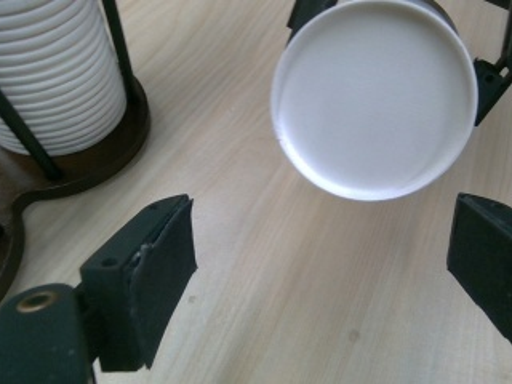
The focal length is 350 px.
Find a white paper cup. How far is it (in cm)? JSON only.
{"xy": [373, 87], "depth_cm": 9.6}
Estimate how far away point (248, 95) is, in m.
0.25
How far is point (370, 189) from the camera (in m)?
0.10
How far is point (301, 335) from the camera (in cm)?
17.4
